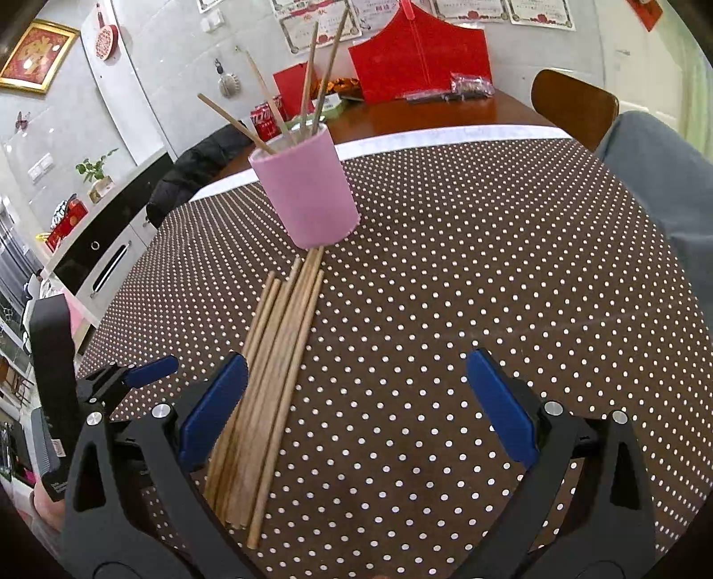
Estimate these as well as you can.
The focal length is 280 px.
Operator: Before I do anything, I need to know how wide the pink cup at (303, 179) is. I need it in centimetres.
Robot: 7.6 centimetres
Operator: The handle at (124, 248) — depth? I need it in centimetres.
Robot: 90.5 centimetres
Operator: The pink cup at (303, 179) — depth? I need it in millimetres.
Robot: 226 millimetres
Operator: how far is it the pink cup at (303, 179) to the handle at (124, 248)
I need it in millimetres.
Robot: 1207 millimetres
